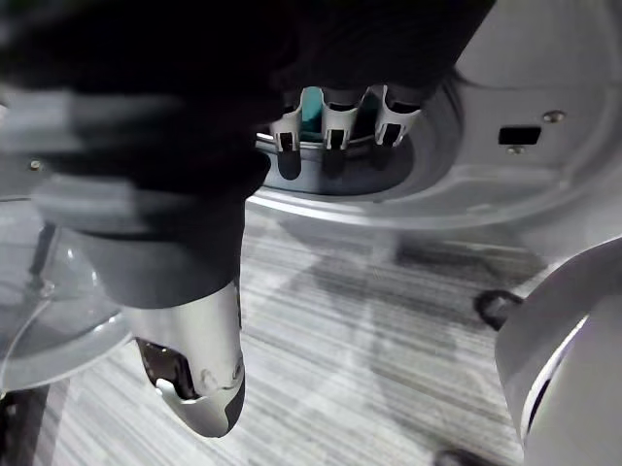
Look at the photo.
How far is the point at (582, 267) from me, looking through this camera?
15.5 cm
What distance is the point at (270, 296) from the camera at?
75.3 cm
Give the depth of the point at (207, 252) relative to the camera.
6.6 cm
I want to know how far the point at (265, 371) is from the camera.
71.5 cm
